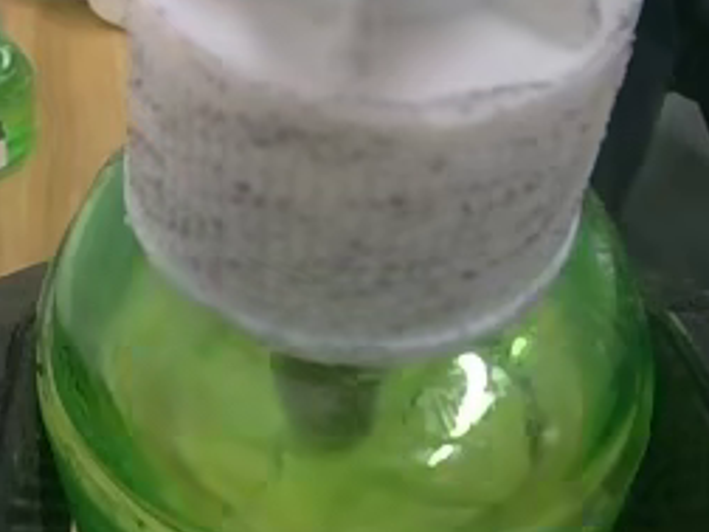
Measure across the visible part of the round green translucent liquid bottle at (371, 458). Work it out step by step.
Physical size ≈ 3.7 cm
Edge pixels: (47, 427), (632, 483)
Size in the image = √((632 - 47)² + (483 - 427)²) = 588 px
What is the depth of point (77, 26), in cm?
38.1
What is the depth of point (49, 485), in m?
0.073
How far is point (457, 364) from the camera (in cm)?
6.2
